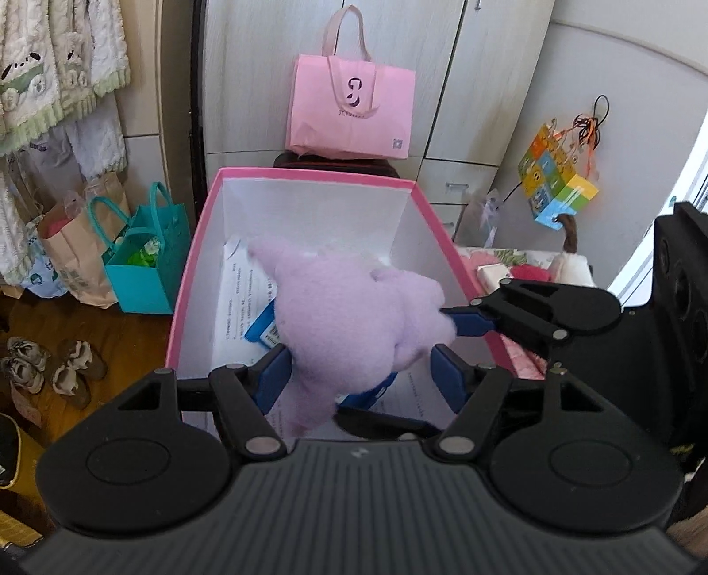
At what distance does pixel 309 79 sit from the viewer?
28.14 inches

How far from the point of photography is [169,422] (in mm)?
60

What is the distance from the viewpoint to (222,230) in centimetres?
32.3

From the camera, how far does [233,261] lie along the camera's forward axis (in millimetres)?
348

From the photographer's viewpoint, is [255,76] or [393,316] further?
[255,76]

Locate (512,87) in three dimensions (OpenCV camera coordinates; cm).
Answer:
(53.3, -63.8, 91.5)

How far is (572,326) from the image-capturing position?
0.137 meters

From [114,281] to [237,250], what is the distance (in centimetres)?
61.2

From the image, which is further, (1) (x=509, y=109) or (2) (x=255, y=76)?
(1) (x=509, y=109)

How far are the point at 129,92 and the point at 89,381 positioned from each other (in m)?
0.931

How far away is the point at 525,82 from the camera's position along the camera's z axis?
0.909 metres

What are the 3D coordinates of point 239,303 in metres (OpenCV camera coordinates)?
(-0.117, 0.030, 0.311)

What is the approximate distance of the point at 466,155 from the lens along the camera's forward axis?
1.086 m

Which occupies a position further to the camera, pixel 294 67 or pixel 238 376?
pixel 294 67

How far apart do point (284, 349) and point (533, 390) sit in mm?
101

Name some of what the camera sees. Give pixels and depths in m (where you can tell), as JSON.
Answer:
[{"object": "open pink box", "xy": [310, 174], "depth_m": 0.314}, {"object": "lilac star-shaped plush", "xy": [350, 319], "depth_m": 0.142}, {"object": "blue packet", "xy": [266, 327], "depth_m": 0.275}, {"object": "teal bag", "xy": [146, 266]}, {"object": "pink tote bag", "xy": [354, 111], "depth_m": 0.766}]

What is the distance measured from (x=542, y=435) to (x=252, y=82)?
0.936 meters

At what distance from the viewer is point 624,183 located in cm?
62.9
